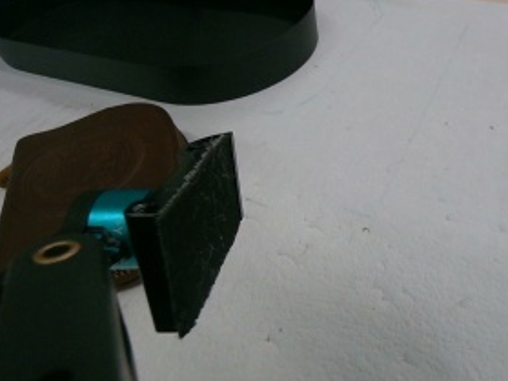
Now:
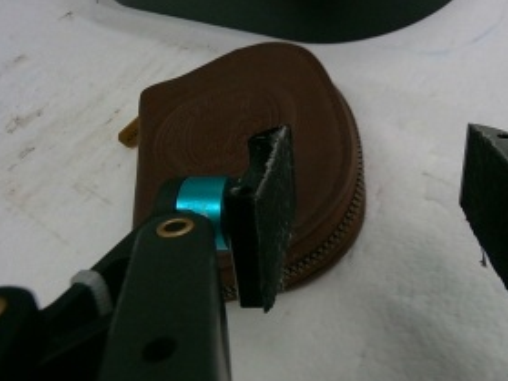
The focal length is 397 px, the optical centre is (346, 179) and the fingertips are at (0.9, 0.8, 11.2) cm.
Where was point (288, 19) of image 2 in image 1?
[163, 84]
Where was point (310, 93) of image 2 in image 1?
[159, 141]
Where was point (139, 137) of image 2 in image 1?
[10, 178]
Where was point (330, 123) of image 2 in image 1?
[170, 162]
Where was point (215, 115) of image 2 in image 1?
[79, 158]
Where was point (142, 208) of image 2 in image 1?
[3, 244]
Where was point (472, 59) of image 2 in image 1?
[298, 116]
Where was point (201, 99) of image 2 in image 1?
[69, 145]
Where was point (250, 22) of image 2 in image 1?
[129, 87]
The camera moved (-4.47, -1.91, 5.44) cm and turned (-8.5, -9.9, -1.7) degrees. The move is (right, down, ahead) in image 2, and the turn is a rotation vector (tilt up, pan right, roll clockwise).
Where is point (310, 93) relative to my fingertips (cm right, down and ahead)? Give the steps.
Match in image 1: (159, 141)
Lens distortion: small
Without the rotation = (159, 141) rotated by (8.5, 9.9, 1.7) degrees = (236, 80)
Disparity in x = 236 - 310 = -74 px
Pixels from centre = 236 - 346 = -110 px
Depth = (focal length * move right - pixels from centre * move ahead) / disparity = (397 * (-4.47) - (-110) * 5.44) / (-74) = (-1774.59 - (-598.4)) / (-74) = -1176.19 / (-74) = 15.9 cm
Right of the camera = (x - centre x) * depth / focal length = (310 - 346) * 15.9 / 397 = -1.4 cm
Down from the camera = (y - centre y) * depth / focal length = (93 - 179) * 15.9 / 397 = -3.4 cm
From the fingertips = (right, down, depth) - fingertips = (-1.4, -3.4, 15.9) - (0.9, 0.8, 11.2) = (-2.3, -4.2, 4.7) cm
Is that point where the fingertips would close? no
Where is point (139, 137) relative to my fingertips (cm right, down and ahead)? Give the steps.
Match in image 1: (10, 178)
Lens distortion: small, but the point shifts too little to triangulate reliably
Estimated depth ~ 15.8 cm
Right of the camera = (x - centre x) * depth / focal length = (139 - 346) * 15.8 / 397 = -8.2 cm
Down from the camera = (y - centre y) * depth / focal length = (137 - 179) * 15.8 / 397 = -1.7 cm
From the fingertips = (right, down, depth) - fingertips = (-8.2, -1.7, 15.8) - (0.9, 0.8, 11.2) = (-9.1, -2.5, 4.6) cm
Is that point where the fingertips would close? no
